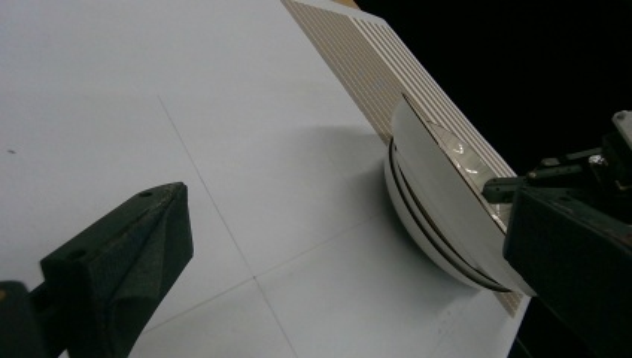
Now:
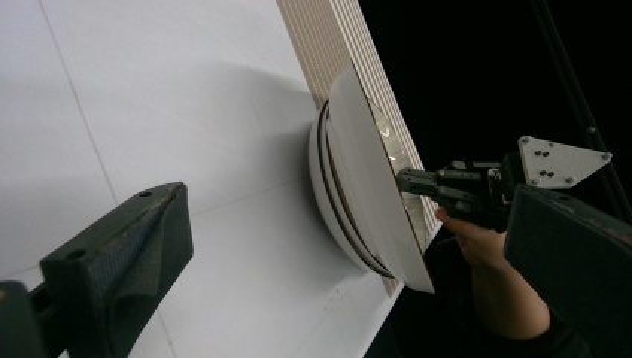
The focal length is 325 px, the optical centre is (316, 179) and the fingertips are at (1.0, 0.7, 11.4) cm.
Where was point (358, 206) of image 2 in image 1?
[444, 222]
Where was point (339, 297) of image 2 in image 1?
[452, 319]
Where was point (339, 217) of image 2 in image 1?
[430, 238]
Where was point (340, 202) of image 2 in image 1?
[427, 223]
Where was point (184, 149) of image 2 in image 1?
[280, 204]
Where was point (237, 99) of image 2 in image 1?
[314, 154]
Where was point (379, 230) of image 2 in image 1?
[472, 242]
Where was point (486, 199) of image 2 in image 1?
[596, 189]
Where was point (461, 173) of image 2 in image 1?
[556, 170]
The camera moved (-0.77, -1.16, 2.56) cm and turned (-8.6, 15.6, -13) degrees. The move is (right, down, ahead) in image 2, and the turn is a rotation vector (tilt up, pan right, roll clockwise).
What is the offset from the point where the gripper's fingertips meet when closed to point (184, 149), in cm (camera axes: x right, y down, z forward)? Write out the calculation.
In image 1: (280, 204)
Lens distortion: small
Without the rotation = (280, 204) rotated by (8.6, -15.6, 13) degrees = (186, 135)
Parallax in y = 135 - 149 = -14 px
Pixels from centre = 135 - 179 = -44 px
Depth = (focal length * move down - pixels from centre * move ahead) / parallax = (325 * (-1.16) - (-44) * 2.56) / (-14) = (-377 - (-112.64)) / (-14) = -264.36 / (-14) = 18.9 cm
Right of the camera = (x - centre x) * depth / focal length = (184 - 316) * 18.9 / 325 = -7.7 cm
Down from the camera = (y - centre y) * depth / focal length = (149 - 179) * 18.9 / 325 = -1.7 cm
From the fingertips = (right, down, depth) - fingertips = (-7.7, -1.7, 18.9) - (1.0, 0.7, 11.4) = (-8.7, -2.4, 7.5) cm
Is that point where the fingertips would close? no
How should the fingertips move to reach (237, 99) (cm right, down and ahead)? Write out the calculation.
In image 1: (314, 154)
Lens distortion: small
Without the rotation = (314, 154) rotated by (8.6, -15.6, 13) degrees = (235, 92)
Parallax in y = 92 - 99 = -7 px, too small to triangulate
Estimated depth ~ 23.4 cm
Right of the camera = (x - centre x) * depth / focal length = (237 - 316) * 23.4 / 325 = -5.7 cm
Down from the camera = (y - centre y) * depth / focal length = (99 - 179) * 23.4 / 325 = -5.8 cm
From the fingertips = (right, down, depth) - fingertips = (-5.7, -5.8, 23.4) - (1.0, 0.7, 11.4) = (-6.7, -6.5, 12.0) cm
Is that point where the fingertips would close? no
